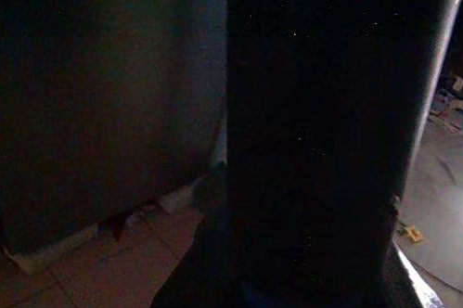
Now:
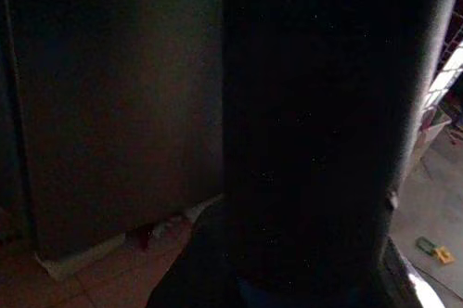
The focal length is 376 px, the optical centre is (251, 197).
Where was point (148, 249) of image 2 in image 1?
[122, 238]
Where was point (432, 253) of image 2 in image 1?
[403, 232]
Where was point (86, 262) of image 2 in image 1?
[59, 254]
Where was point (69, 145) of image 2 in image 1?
[32, 136]
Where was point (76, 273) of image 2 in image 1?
[49, 266]
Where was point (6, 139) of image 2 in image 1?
out of view
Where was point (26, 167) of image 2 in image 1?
out of view
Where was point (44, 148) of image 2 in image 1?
[6, 140]
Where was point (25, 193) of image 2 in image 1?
out of view
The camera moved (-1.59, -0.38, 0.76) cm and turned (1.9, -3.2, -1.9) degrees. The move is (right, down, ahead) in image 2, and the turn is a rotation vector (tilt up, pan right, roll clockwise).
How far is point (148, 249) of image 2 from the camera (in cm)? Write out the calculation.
Match in image 1: (122, 238)
Lens distortion: small
Corrected for the turn = (122, 238) rotated by (-1.9, 3.2, 1.9) degrees = (143, 246)
Shift in x = 143 − 148 = -5 px, too small to triangulate
Depth by eye ≈ 103.7 cm
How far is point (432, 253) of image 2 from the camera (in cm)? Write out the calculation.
Match in image 1: (403, 232)
Lens distortion: small
Corrected for the turn = (403, 232) rotated by (-1.9, 3.2, 1.9) degrees = (427, 251)
Shift in x = 427 − 432 = -5 px, too small to triangulate
Depth by eye ≈ 138.4 cm
